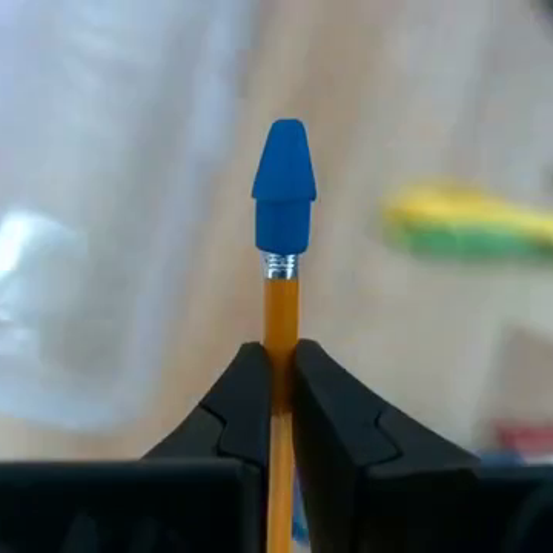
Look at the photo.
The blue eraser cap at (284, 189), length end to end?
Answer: 1.0 inches
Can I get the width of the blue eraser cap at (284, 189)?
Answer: 0.4 inches
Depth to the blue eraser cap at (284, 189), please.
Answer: 3.6 inches
